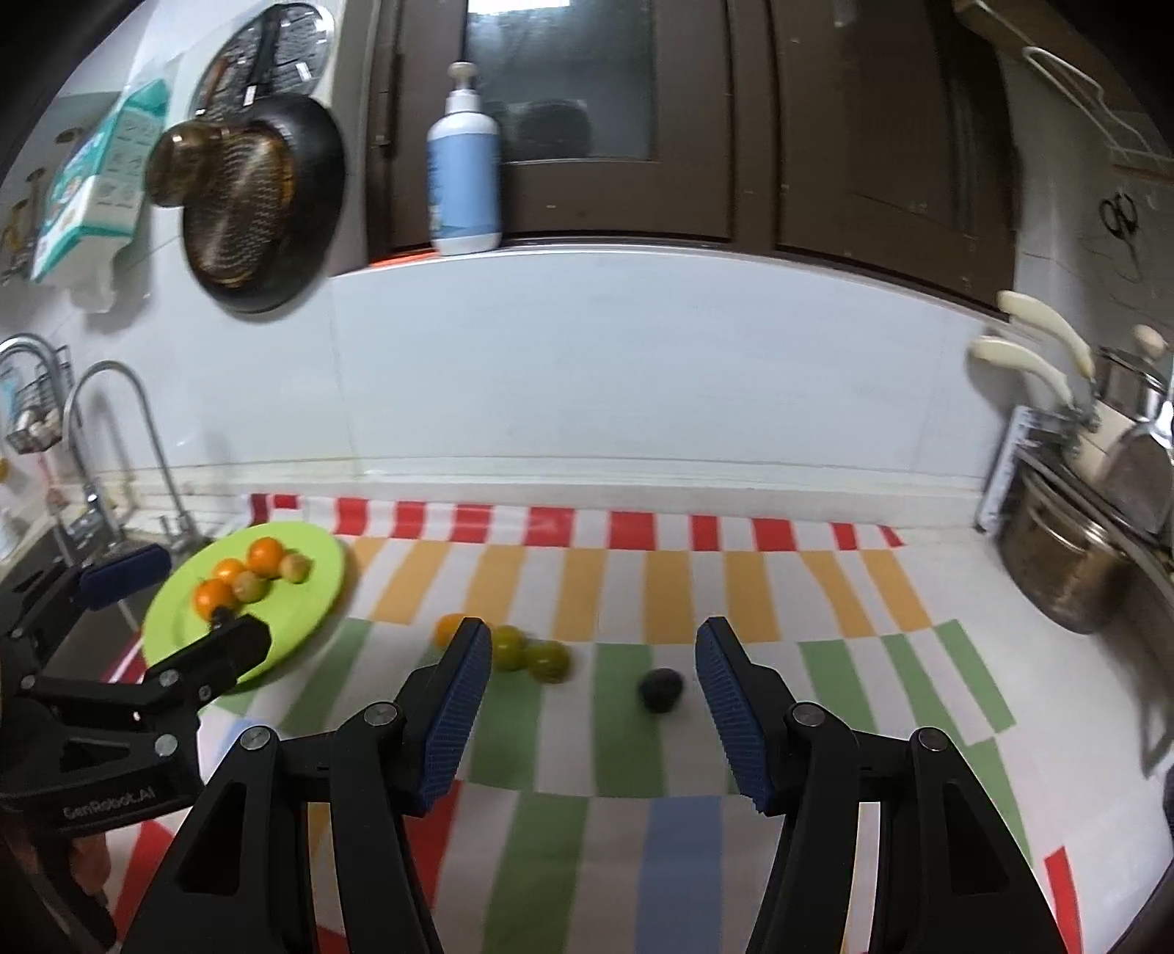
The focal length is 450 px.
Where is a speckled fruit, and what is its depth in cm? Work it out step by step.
Location: (548, 660)
Edges: (525, 661), (571, 661)
Span in the image = 571 - 525 = 46 px
Real span ≈ 2.9 cm
Depth = focal length × real span / span in the image = 450 × 2.9 / 46 = 28.4 cm
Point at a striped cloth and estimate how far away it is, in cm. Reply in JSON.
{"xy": [593, 823], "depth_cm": 19.1}
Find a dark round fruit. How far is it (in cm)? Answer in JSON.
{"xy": [662, 687], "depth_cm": 24.7}
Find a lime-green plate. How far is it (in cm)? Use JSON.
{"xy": [291, 610], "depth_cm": 30.5}
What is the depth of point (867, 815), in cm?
17.5
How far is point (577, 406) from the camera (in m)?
0.392
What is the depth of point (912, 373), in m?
0.353
